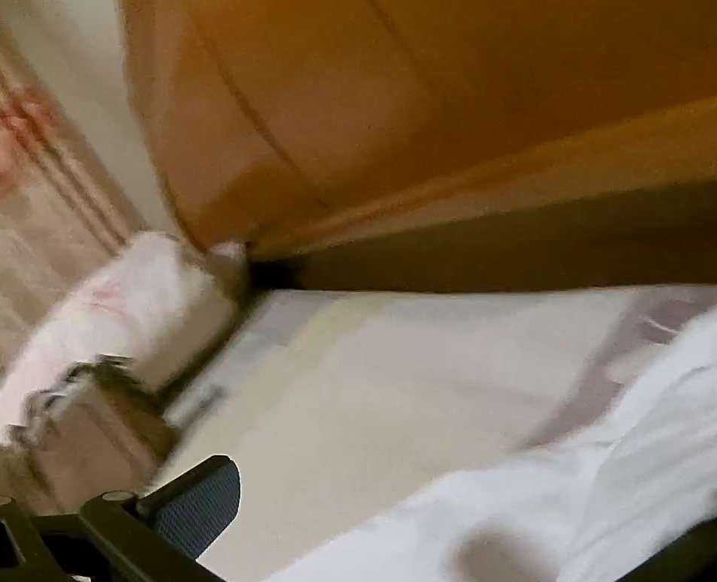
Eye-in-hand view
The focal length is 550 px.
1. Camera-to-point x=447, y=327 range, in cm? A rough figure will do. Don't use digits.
thirty-one centimetres
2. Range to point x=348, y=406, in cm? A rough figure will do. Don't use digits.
thirty-two centimetres
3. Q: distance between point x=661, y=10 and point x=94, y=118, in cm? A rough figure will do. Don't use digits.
two hundred sixty-one centimetres
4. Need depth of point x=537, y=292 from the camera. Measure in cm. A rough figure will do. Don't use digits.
twenty-seven centimetres
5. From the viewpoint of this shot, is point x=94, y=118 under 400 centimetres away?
yes
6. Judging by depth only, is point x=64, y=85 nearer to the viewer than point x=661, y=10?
no
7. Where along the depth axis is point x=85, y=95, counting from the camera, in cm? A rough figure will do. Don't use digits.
two hundred twenty-five centimetres
